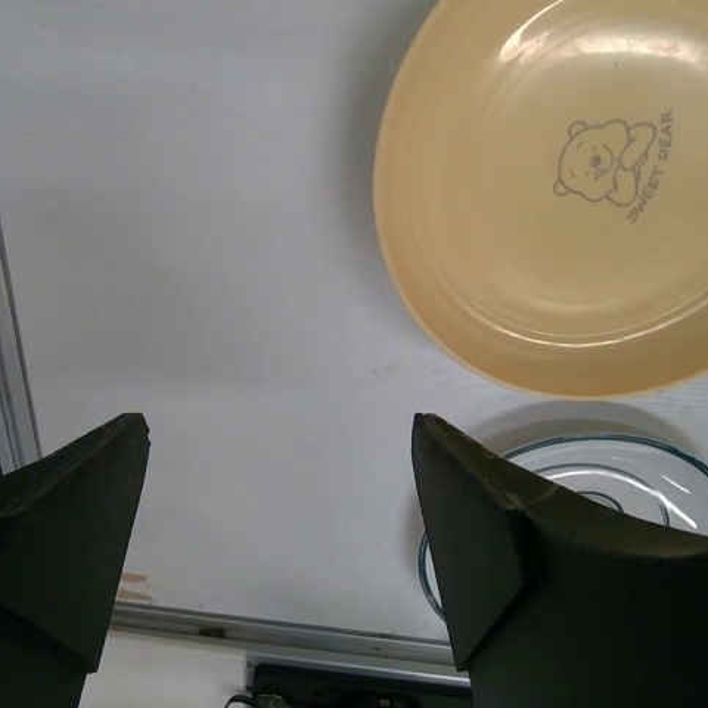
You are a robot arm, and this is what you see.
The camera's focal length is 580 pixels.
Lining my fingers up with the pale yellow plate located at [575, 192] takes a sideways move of 4.9 in to the right.
